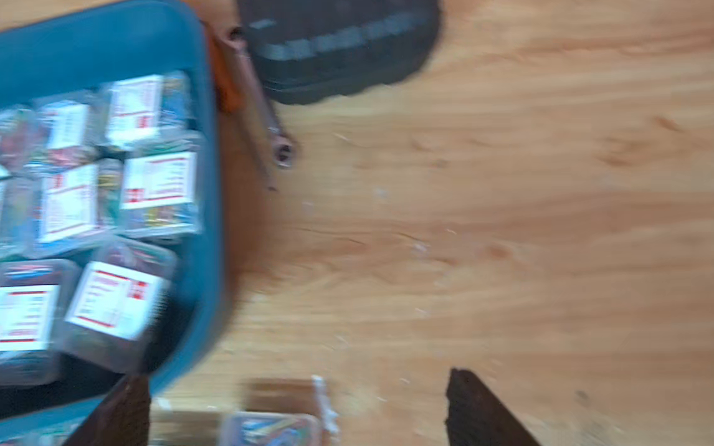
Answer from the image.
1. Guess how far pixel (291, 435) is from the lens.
Looks like 23.6cm.
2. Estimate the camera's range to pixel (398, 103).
It's 31.4cm away.
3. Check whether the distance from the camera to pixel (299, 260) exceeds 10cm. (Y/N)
Y
